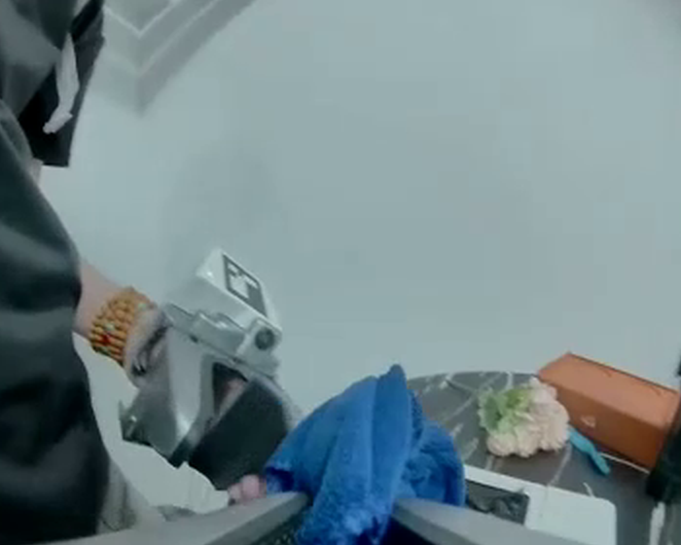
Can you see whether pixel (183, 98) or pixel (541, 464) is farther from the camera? pixel (183, 98)
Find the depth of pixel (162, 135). 37 inches
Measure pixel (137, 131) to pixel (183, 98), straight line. 8 inches
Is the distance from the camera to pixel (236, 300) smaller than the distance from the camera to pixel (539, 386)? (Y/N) Y
